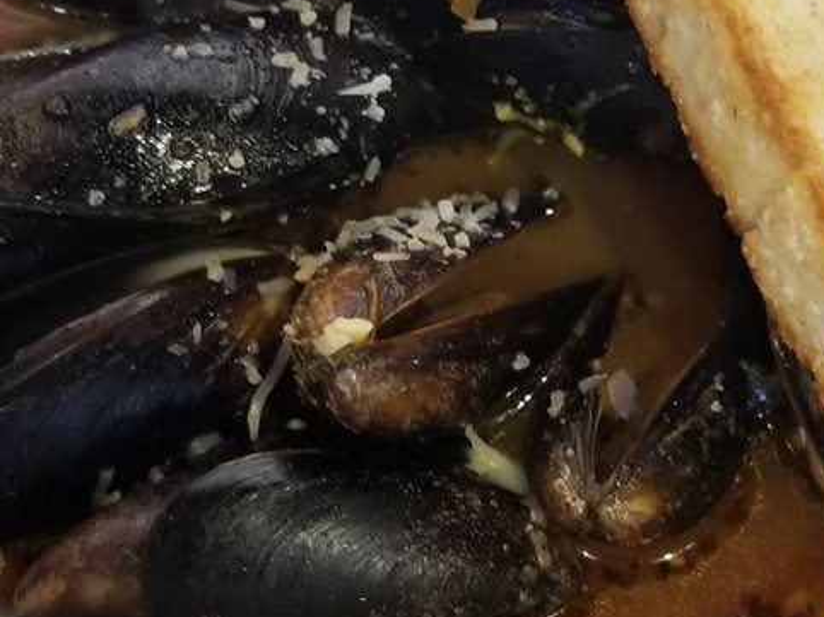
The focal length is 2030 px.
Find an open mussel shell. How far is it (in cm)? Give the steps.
Location: (301, 568)
Endpoints: (24, 578), (553, 558)
Size in pixels = sqrt((553 - 24)^2 + (578 - 558)^2) = 529 px
True size: about 6.1 cm
Distance = focal length * true size / size in pixels = 2030 * 6.1 / 529 = 23.4 cm
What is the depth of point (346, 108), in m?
0.260
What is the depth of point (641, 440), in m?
0.251
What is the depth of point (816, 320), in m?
0.237
